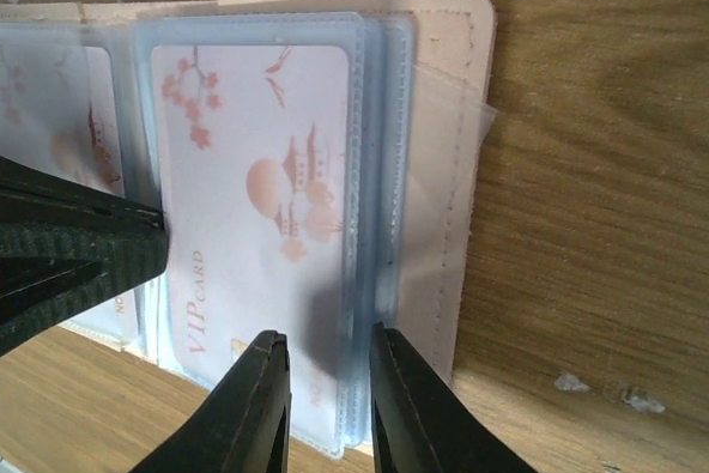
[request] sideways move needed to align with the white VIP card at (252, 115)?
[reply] left by 1.6 centimetres
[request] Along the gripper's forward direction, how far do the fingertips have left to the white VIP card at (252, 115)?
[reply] 2.3 centimetres
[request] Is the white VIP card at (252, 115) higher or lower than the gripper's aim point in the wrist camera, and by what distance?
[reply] up by 4.4 centimetres
